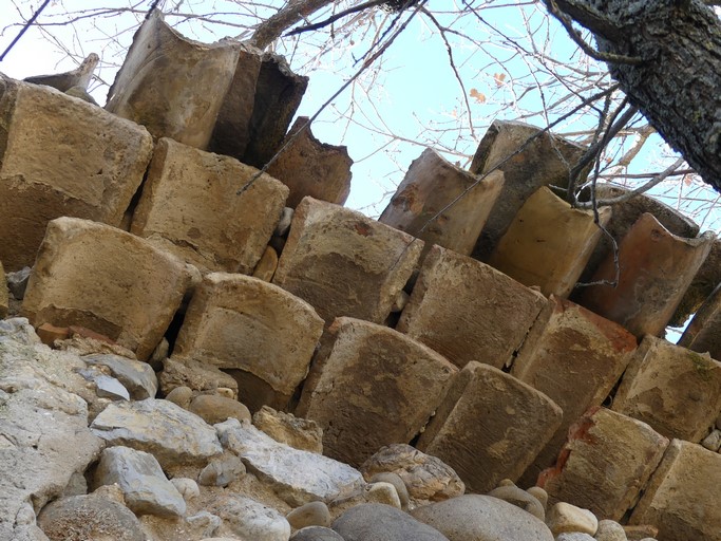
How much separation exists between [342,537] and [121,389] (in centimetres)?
86

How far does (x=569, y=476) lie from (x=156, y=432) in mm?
1972

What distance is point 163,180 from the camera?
369 cm

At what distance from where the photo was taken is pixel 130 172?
142 inches

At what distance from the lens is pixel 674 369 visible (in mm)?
4305

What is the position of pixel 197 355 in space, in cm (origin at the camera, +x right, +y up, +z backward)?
(-60, -32, -355)

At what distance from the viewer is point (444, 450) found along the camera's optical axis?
3906 mm

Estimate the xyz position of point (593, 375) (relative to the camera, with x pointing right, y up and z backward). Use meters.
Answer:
(1.03, -0.46, -4.23)

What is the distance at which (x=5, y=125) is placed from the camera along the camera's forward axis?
3.41 metres

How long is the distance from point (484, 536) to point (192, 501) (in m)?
0.93

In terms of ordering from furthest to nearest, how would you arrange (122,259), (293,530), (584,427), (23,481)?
(584,427) → (122,259) → (293,530) → (23,481)

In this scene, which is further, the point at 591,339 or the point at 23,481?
the point at 591,339

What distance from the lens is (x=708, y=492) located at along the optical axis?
415 cm

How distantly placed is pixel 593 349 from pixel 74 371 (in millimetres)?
2293

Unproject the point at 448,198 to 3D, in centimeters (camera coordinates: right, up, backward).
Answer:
(37, 31, -409)

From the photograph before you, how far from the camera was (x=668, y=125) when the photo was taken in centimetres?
202

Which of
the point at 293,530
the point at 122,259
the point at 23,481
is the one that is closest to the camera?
the point at 23,481

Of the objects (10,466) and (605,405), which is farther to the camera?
(605,405)

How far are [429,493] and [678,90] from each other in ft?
6.01

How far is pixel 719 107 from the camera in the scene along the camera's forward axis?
190 cm

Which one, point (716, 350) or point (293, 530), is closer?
point (293, 530)

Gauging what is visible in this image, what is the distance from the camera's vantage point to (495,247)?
14.4 ft

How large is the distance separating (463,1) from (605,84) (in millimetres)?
4308
